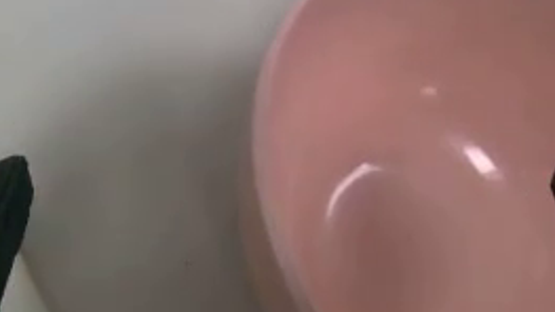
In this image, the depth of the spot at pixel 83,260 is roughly 21.6 centimetres.
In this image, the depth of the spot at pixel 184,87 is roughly 25.4 centimetres.
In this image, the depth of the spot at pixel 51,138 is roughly 22.9 centimetres.
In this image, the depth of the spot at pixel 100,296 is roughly 21.2 centimetres.
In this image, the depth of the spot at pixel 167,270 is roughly 22.3 centimetres.
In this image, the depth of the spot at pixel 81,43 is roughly 24.8 centimetres.
